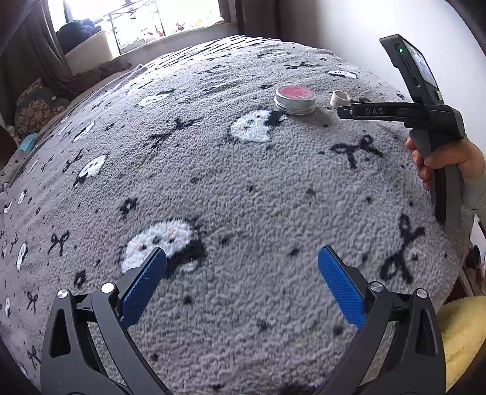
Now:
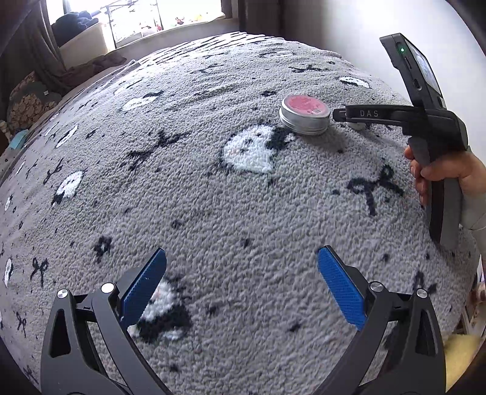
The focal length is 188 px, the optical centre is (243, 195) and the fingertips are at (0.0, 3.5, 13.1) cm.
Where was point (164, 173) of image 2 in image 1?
[183, 147]
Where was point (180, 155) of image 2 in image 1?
[195, 133]
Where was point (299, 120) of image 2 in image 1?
[290, 104]
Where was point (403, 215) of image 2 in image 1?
[383, 171]
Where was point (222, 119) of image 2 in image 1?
[228, 107]
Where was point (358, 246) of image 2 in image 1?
[342, 189]
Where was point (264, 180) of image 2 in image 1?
[263, 146]
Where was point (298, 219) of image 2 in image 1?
[290, 170]
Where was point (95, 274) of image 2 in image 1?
[119, 229]
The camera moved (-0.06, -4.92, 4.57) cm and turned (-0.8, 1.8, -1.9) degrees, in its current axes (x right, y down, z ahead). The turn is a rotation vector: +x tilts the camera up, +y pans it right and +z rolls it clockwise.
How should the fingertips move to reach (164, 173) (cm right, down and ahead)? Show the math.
Same point in image 1: (183, 147)
Lens distortion: too large to triangulate
Depth ~ 19.8 cm
Right of the camera ~ -8.9 cm
Down from the camera ~ -2.5 cm
Offset = (right, down, depth) - fingertips = (-8.9, -2.5, 19.8) - (0.0, 3.5, 13.1) = (-8.9, -6.0, 6.7) cm
Between the fingers? no
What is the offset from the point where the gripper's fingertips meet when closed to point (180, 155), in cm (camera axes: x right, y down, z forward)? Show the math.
Same point in image 1: (195, 133)
Lens distortion: too large to triangulate
Depth ~ 21.2 cm
Right of the camera ~ -7.5 cm
Down from the camera ~ -4.8 cm
Offset = (right, down, depth) - fingertips = (-7.5, -4.8, 21.2) - (0.0, 3.5, 13.1) = (-7.5, -8.3, 8.1) cm
Between the fingers? no
